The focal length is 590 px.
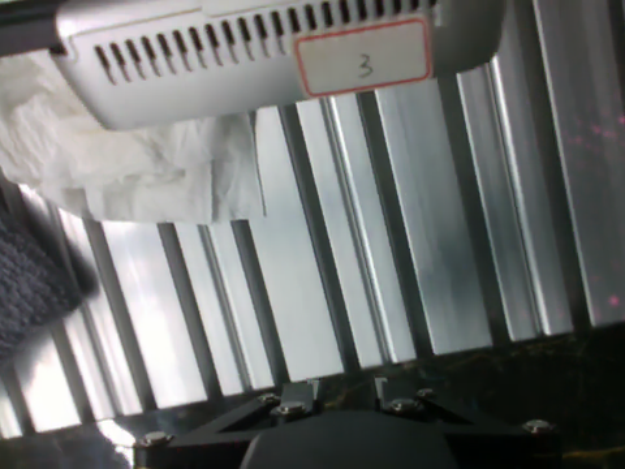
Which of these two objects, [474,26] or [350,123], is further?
[350,123]

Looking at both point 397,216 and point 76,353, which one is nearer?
point 397,216

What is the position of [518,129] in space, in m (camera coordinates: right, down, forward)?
(0.098, -0.050, 0.274)

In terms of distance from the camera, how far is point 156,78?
0.111 metres

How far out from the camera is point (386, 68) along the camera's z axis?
0.106 meters

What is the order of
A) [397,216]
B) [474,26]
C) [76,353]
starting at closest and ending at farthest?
[474,26], [397,216], [76,353]

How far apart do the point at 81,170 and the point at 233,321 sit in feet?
0.356

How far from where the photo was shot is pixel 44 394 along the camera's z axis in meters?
0.355

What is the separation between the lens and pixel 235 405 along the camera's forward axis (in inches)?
13.08

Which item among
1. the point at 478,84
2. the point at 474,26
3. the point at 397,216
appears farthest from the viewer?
the point at 397,216

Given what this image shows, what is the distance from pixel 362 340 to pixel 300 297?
4.0 centimetres

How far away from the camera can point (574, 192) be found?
0.899ft

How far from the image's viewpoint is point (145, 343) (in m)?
0.336

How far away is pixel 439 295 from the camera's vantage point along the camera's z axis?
0.297 m

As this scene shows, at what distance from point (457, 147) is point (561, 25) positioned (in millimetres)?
72

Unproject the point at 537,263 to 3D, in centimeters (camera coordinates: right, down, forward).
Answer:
(11.1, 1.5, 28.4)

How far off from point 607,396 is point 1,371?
33.5cm

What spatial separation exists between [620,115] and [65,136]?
0.265m

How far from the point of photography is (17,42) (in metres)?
0.111

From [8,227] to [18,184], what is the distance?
1.03 inches

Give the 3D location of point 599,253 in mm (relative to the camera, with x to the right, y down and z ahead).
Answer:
(139, 9, 277)

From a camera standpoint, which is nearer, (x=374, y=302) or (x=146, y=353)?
(x=374, y=302)

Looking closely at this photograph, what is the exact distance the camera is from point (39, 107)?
29.8cm
